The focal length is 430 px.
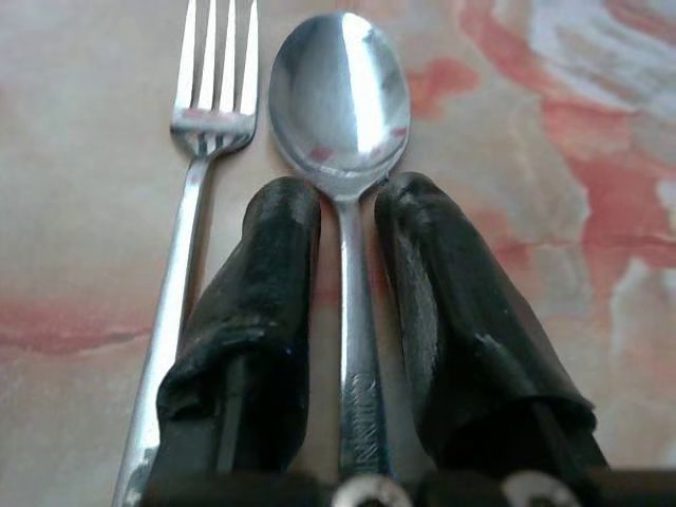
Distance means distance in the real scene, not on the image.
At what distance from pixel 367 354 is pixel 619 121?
137 millimetres

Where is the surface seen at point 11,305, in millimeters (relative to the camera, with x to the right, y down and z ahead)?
(-67, 12, 88)

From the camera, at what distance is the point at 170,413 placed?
62 millimetres

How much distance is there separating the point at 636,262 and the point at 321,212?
90mm

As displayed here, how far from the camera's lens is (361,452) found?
0.073 meters

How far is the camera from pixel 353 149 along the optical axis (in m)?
0.120

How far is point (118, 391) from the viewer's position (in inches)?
3.24

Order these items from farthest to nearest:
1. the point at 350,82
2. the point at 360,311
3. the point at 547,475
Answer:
the point at 350,82 → the point at 360,311 → the point at 547,475

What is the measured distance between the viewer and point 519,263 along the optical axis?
0.115 metres

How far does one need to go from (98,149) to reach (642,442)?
0.483ft

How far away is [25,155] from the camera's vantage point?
106 mm

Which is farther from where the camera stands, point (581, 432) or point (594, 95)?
point (594, 95)

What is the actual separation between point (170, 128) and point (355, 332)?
7.3cm

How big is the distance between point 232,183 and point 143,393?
55 millimetres

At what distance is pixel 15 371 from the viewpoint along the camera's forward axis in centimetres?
8.2

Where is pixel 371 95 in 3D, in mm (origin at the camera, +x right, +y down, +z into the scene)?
(10, -46, 129)

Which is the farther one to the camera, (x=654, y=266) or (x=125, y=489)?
(x=654, y=266)

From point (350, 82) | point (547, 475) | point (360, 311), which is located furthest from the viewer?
point (350, 82)

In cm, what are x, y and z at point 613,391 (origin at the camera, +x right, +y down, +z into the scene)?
(6.4, 3.3, 9.9)

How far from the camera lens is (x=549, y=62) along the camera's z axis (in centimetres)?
16.5

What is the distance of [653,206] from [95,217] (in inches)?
6.28

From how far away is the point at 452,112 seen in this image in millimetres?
139

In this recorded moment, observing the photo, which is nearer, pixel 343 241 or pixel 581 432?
pixel 581 432
